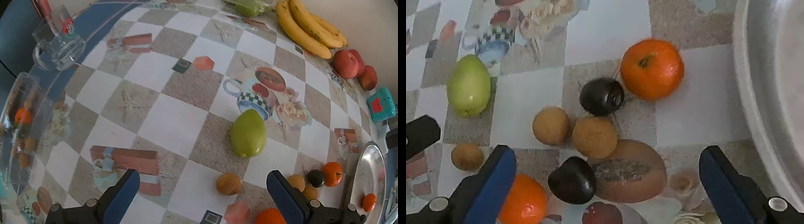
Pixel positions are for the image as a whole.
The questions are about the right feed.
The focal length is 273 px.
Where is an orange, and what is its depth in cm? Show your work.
Position in the image: (652, 69)
Edge pixels: (625, 86), (679, 52)
Apparent size = √((679 − 625)² + (86 − 52)²) = 64 px
Physical size ≈ 3.6 cm
Distance from the camera = focal length × physical size ÷ apparent size = 273 × 3.6 ÷ 64 = 15.4 cm
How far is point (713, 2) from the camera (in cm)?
17.6
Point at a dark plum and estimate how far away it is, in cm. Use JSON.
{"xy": [571, 180], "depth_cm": 14.7}
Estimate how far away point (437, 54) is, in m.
0.274
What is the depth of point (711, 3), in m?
0.176
